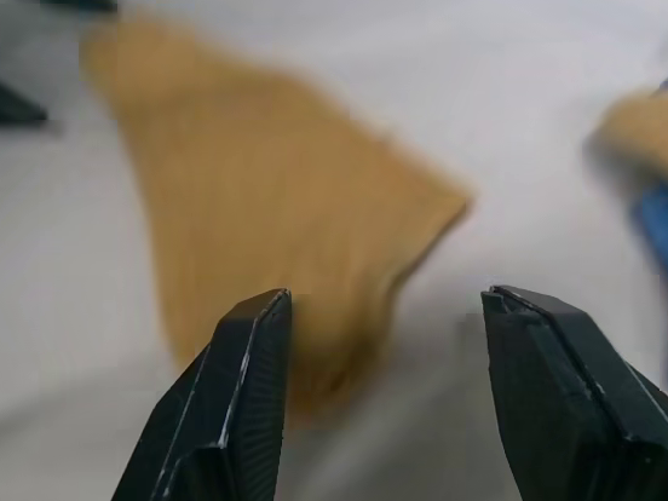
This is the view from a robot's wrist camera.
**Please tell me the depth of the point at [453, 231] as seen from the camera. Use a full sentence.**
The camera is separated from the point at [453, 231] by 5.3 inches.

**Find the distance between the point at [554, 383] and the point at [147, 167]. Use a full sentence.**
Measured in 3D, the distance from the point at [554, 383] to the point at [147, 167] is 5.2 inches.

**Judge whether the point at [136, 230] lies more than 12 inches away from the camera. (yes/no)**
no

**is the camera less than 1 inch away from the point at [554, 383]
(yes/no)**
no

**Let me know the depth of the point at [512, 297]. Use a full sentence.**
Looking through the camera, the point at [512, 297] is about 3.6 inches away.

